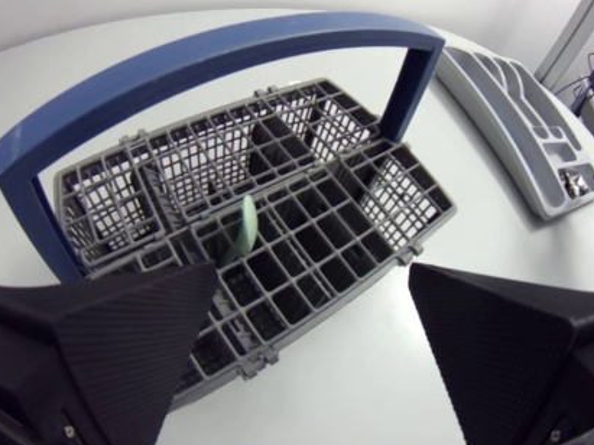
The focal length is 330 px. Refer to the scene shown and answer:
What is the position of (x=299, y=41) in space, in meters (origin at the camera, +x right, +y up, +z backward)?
(0.000, 0.059, -0.095)

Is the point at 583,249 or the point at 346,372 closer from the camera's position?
the point at 346,372

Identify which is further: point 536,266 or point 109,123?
point 536,266

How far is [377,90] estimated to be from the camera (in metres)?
0.456

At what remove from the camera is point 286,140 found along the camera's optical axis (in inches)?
7.93

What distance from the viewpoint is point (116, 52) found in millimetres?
405

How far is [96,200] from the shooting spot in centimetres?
28.4

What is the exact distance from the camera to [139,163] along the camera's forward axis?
0.175 meters

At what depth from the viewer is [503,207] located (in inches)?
14.99

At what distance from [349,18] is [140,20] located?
1.783 ft

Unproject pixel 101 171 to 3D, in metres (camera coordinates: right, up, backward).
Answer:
(-0.121, 0.029, -0.175)

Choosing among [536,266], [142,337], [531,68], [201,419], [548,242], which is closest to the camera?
[142,337]

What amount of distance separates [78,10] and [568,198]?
90.2 centimetres

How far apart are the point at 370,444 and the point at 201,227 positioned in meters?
0.218

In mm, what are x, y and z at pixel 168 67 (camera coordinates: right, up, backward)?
(-36, 41, -77)

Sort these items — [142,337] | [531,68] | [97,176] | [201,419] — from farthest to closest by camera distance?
[531,68] → [97,176] → [201,419] → [142,337]

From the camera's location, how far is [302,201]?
18.9cm

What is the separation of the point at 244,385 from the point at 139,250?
0.145 m

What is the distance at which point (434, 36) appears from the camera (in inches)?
5.39

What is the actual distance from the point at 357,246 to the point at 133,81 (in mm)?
136

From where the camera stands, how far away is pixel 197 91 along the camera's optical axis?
1.266ft

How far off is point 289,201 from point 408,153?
9.5 cm

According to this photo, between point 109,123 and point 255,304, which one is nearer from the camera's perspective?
point 109,123
